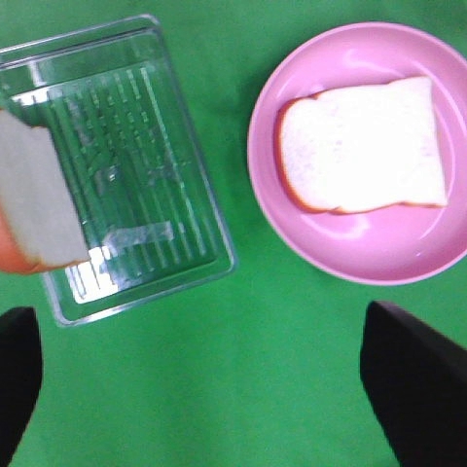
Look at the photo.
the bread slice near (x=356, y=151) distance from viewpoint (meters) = 0.384
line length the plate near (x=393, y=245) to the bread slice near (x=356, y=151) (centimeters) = 8.7
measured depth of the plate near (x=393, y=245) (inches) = 15.9
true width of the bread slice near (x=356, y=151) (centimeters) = 13.3
